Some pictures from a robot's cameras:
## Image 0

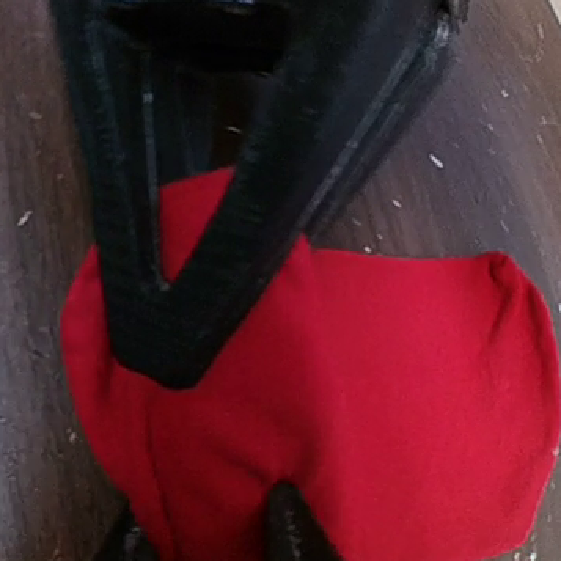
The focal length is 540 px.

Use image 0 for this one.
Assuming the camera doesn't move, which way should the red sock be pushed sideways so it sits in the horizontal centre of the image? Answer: left
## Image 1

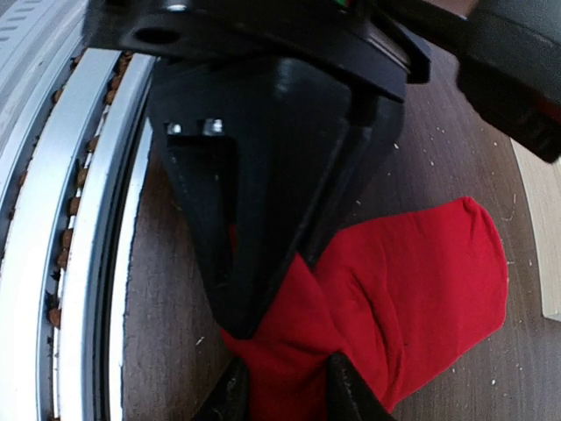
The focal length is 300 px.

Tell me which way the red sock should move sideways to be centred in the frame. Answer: left
